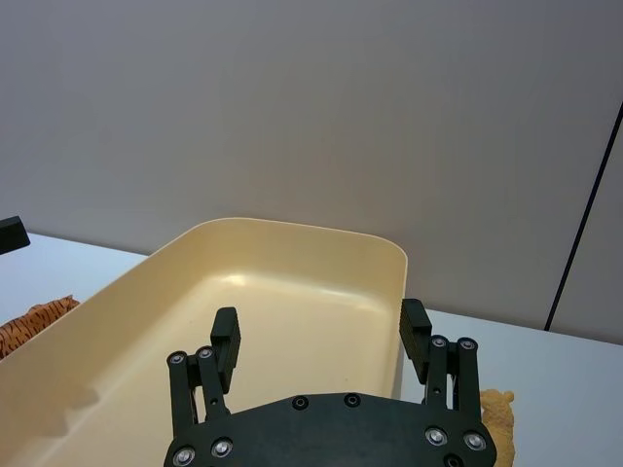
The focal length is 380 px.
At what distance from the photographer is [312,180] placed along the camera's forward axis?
16.78 inches

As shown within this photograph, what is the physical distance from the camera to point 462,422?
0.107 meters

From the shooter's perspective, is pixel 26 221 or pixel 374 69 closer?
pixel 374 69

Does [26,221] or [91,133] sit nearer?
[91,133]

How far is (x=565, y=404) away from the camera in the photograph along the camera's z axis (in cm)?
33.2

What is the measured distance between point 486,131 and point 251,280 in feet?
0.996

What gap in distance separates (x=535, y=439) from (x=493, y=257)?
0.174 metres

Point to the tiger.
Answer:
(34,326)

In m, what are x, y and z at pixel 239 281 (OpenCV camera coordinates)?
(-0.086, 0.058, 0.470)

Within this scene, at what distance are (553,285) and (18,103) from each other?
679 mm

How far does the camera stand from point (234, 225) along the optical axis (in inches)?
18.03

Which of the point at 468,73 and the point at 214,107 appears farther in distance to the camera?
the point at 214,107

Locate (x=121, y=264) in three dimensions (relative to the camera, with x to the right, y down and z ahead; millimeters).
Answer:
(-262, 42, 530)

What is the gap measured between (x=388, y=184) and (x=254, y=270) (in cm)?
19.4

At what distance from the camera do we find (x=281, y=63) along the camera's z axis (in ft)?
1.242

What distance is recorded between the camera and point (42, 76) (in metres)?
0.463

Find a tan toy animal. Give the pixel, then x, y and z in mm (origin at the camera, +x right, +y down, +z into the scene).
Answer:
(496,413), at (121, 117, 246)

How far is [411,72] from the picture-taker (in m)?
0.350

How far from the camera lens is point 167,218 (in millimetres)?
511
